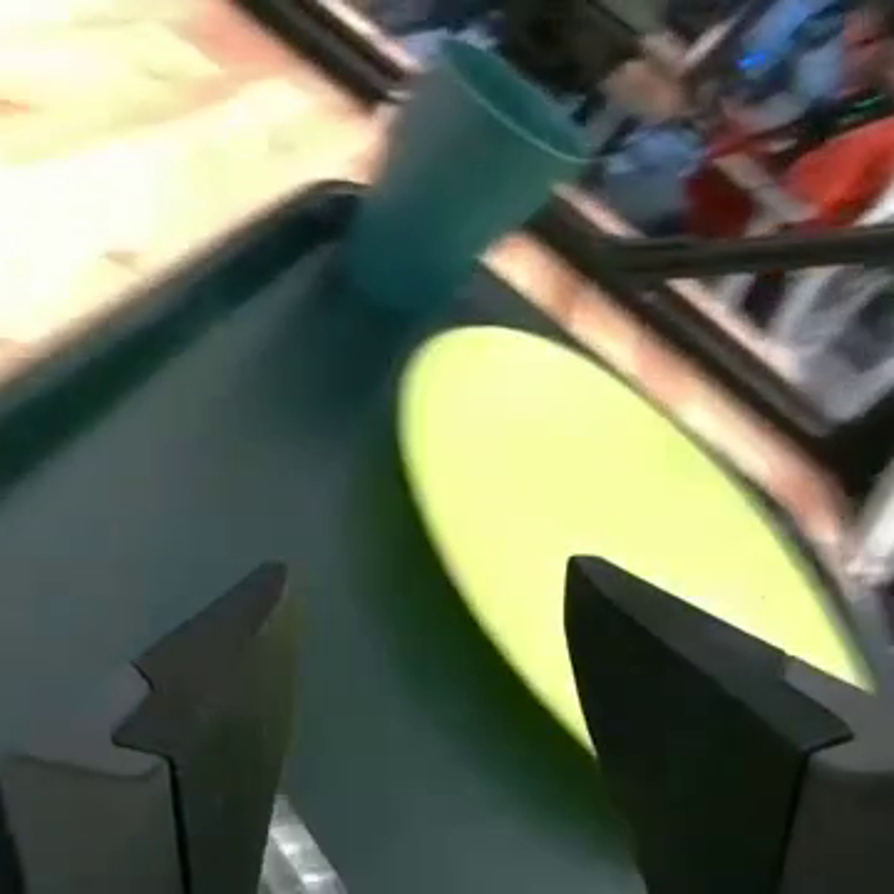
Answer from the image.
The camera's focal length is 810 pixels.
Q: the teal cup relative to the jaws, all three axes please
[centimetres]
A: right 3.2, up 6.1 and forward 25.6
